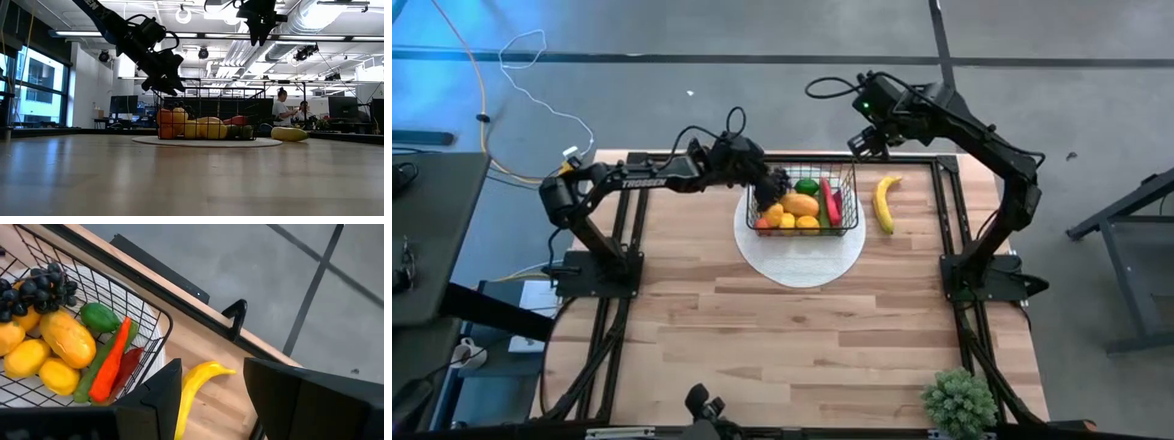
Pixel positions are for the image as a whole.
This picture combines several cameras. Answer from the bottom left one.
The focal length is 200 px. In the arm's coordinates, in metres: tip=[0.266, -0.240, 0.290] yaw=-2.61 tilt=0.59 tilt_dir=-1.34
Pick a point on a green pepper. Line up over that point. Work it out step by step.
Green pepper: pixel (99, 362)
Spot straight below the gripper: (172, 370)
Error right in the image ≈ -0.131 m
Error up in the image ≈ 0.012 m
Image right, in the arm's axes = (cos(yaw), sin(yaw)) = (cos(-2.61), sin(-2.61)) = (-0.862, -0.507)
Image up, in the arm's axes = (-sin(yaw), cos(yaw)) = (0.507, -0.862)
Move = error right × image right + error up × image up = -0.131 × (-0.862, -0.507) + 0.012 × (0.507, -0.862) = (0.119, 0.056) m
Goal = tip + move = (0.266, -0.240) + (0.119, 0.056) = (0.385, -0.184) m
Length of the move = √(0.119² + 0.056²) = 0.132 m
Already lined up (within 0.02 m)? 0.132 ≥ 0.02, so no
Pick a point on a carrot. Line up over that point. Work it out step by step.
Carrot: pixel (111, 365)
Spot straight below the gripper: (172, 370)
Error right in the image ≈ -0.110 m
Error up in the image ≈ 0.007 m
Image right, in the arm's axes = (cos(yaw), sin(yaw)) = (cos(-2.61), sin(-2.61)) = (-0.862, -0.507)
Image up, in the arm's axes = (-sin(yaw), cos(yaw)) = (0.507, -0.862)
Move = error right × image right + error up × image up = -0.110 × (-0.862, -0.507) + 0.007 × (0.507, -0.862) = (0.098, 0.050) m
Goal = tip + move = (0.266, -0.240) + (0.098, 0.050) = (0.364, -0.190) m
Length of the move = √(0.098² + 0.050²) = 0.110 m
Already lined up (within 0.02 m)? 0.110 ≥ 0.02, so no
